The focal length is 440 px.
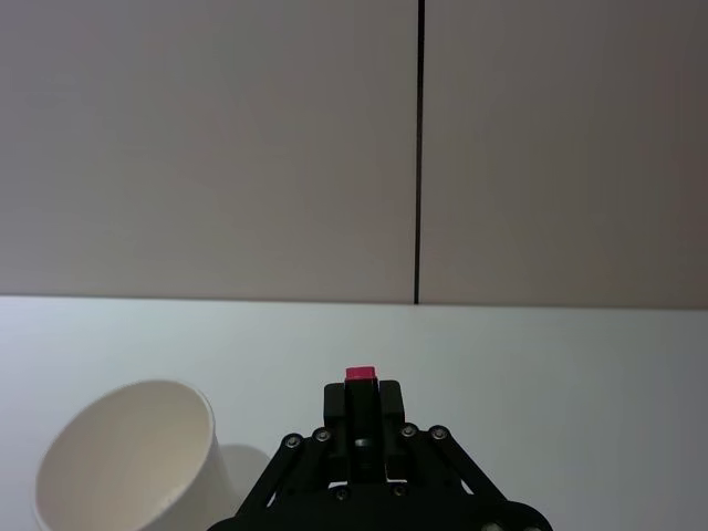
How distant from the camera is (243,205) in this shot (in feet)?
1.254

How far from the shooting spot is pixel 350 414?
15.1 cm

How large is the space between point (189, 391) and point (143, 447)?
2.32 inches

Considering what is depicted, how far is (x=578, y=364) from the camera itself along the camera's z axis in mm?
373

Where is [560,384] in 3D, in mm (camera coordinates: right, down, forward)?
(173, 99, 360)

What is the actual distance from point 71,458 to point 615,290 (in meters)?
0.434

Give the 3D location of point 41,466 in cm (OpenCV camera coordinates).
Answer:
(-15.6, 10.1, 21.7)

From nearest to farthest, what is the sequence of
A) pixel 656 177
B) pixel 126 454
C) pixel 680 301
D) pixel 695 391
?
pixel 126 454
pixel 656 177
pixel 695 391
pixel 680 301

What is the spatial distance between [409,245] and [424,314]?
80mm

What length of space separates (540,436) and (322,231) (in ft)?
0.793

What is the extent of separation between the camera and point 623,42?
0.855ft

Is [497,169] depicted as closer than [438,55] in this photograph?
No

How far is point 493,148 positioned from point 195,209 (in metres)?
0.258

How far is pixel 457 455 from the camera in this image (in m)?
0.134

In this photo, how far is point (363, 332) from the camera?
0.418 metres

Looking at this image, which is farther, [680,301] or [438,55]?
[680,301]

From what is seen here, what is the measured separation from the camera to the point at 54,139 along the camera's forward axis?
359 millimetres

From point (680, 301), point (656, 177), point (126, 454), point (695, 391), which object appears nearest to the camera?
point (126, 454)

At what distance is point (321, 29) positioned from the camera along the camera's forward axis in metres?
0.279

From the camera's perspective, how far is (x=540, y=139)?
0.310 m

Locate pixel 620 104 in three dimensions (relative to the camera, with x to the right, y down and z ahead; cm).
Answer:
(17.7, -10.7, 28.5)

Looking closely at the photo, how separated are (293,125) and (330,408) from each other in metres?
0.238

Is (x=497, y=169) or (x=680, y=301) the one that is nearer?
(x=497, y=169)
